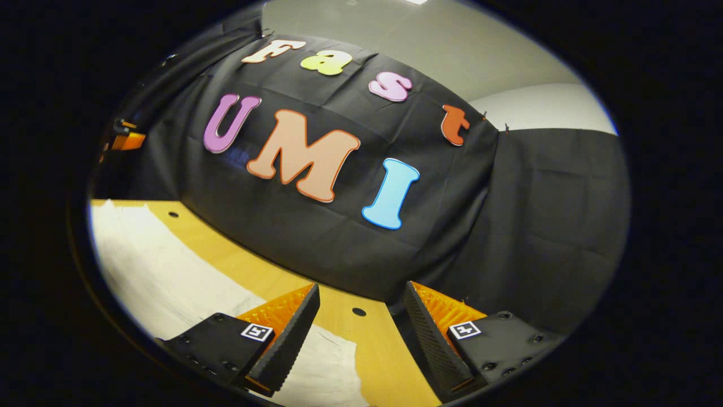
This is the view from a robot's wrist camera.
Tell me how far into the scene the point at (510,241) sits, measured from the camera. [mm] 650
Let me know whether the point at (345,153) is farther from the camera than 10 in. yes
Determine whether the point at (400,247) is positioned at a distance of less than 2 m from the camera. yes
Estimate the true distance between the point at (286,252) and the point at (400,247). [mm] 475
